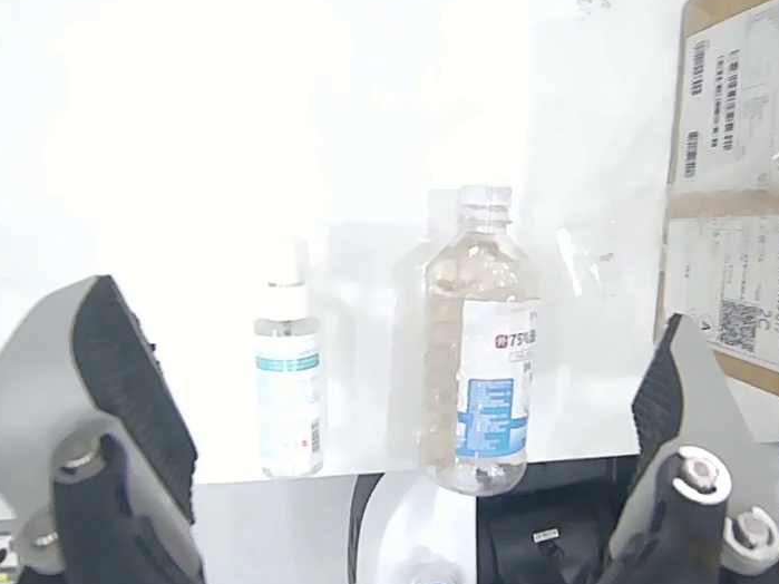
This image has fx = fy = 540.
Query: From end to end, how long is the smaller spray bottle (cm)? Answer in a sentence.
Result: Measured end to end, the smaller spray bottle is approximately 14.0 centimeters.
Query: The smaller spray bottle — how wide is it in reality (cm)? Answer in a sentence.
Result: The smaller spray bottle is approximately 3.6 centimeters in width.
